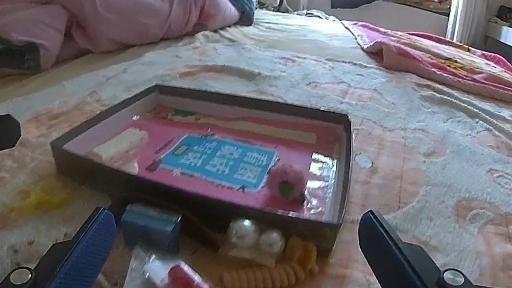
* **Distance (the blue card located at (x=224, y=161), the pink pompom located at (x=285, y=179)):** 9.2 centimeters
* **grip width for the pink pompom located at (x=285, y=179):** 3.6 centimeters
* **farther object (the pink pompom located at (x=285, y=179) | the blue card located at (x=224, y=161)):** the blue card
